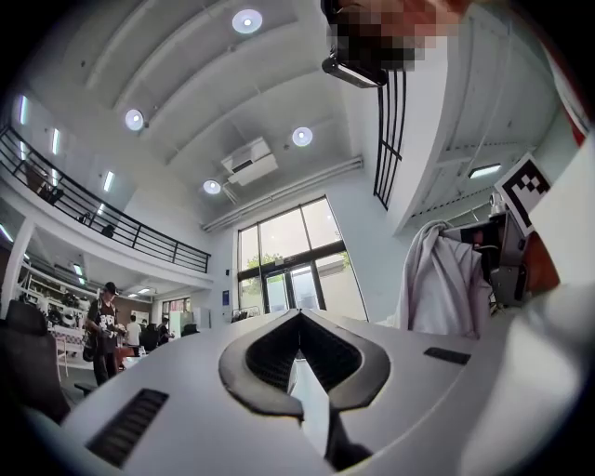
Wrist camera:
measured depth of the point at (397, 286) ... 2.8 m.
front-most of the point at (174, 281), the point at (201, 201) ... The point at (174, 281).
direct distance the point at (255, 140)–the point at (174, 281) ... 4.7 m.
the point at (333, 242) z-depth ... 3.9 m.
